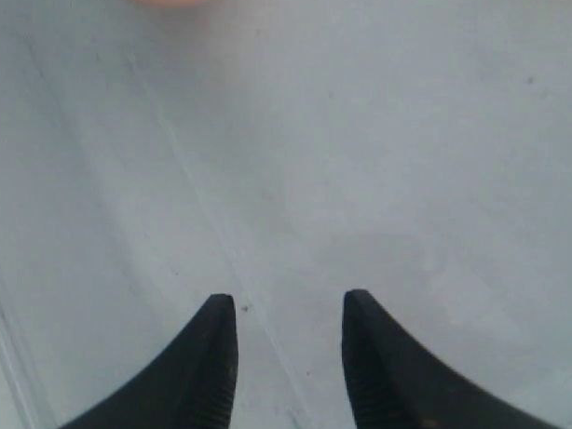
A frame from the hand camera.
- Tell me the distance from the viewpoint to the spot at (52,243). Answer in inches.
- ~7.6 in
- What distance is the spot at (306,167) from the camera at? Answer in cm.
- ~17.5 cm
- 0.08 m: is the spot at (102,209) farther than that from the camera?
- yes
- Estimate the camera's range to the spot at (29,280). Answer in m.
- ~0.192 m
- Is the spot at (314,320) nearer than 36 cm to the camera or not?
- yes
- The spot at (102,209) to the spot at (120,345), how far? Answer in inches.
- ~2.2 in
